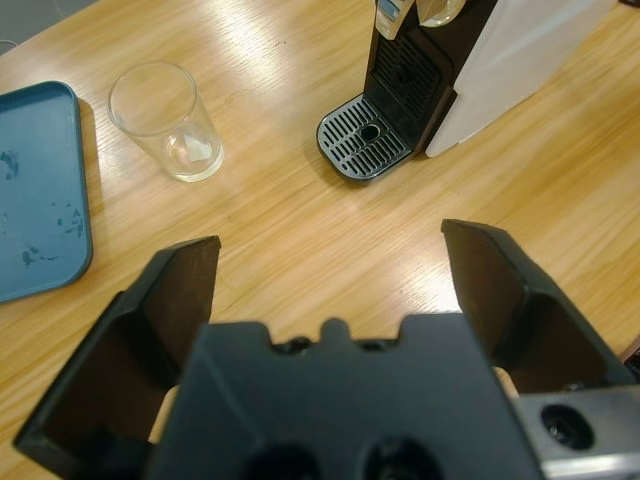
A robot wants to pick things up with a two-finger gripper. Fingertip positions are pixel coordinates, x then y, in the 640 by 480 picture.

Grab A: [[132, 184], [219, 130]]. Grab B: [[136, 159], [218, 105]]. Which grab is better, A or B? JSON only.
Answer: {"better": "B", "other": "slips"}

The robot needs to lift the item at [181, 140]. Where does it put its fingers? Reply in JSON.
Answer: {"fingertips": [[120, 142], [208, 89]]}

